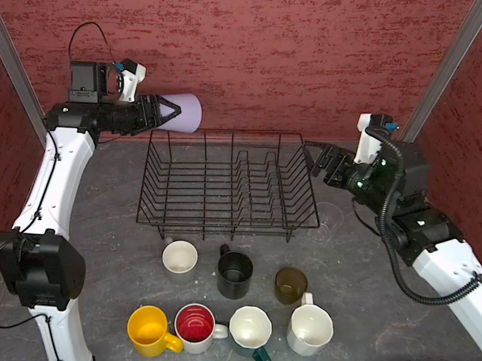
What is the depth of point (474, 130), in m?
0.96
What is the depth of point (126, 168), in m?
1.16
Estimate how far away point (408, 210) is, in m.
0.57
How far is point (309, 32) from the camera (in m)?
0.97
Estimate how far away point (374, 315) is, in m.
0.88
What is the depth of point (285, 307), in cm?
89.1
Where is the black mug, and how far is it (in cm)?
(234, 269), 91.3 cm
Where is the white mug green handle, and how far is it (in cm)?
(251, 325), 81.8 cm
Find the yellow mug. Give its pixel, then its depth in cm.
(147, 326), 84.0 cm
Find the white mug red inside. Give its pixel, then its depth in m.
(196, 325), 0.856 m
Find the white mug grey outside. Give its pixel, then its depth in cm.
(178, 255), 90.9 cm
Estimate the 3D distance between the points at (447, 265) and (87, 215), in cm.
88.0
